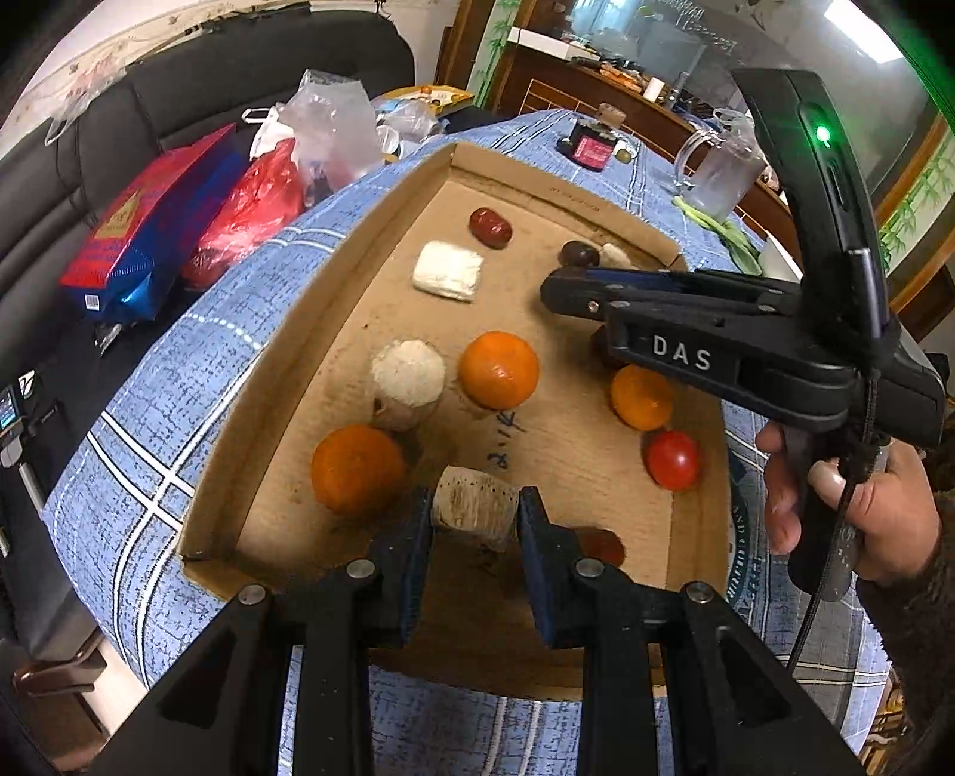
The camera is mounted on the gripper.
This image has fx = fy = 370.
A vertical line sweeps across the photo from left to right. Which does it reach last, the beige chunk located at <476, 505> or the red tomato located at <671, 453>?

The red tomato.

If this photo were rotated 90 degrees clockwise, would the cardboard tray located at <256, 521> end up nearer the bottom or top?

Top.

Which horizontal direction in the image must a gripper holding the red tomato located at <671, 453> go to deliver it to the beige chunk, right or left?

Left.

Is a right pan the correct fix for the cardboard tray located at <256, 521> being off-centre?

No.

Suppose the red tomato located at <671, 453> and the beige chunk traded spots. Would the red tomato located at <671, 453> then be farther from the camera than the beige chunk?

No.

With one ping from a sonar on the camera, would it pick up the echo off the beige chunk before the one off the red tomato located at <671, 453>?

Yes.

